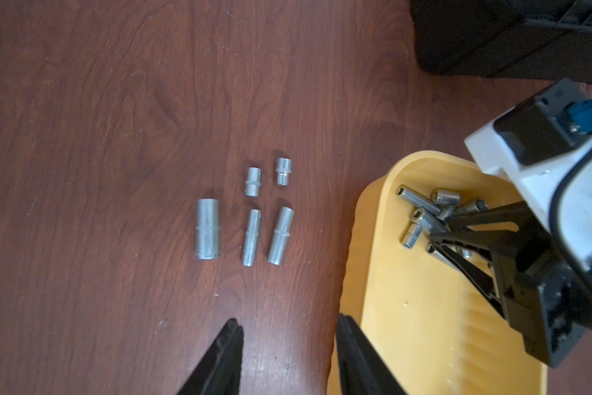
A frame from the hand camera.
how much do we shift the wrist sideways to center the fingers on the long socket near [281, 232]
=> Left by 0.4 in
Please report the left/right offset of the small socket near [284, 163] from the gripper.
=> Left by 0.3 in
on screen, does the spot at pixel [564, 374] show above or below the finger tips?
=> Below
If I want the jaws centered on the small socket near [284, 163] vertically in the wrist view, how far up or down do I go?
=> Up by 0.3 in
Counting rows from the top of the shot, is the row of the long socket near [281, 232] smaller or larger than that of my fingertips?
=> Smaller
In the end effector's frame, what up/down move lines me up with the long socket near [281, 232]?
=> Down by 1.6 in
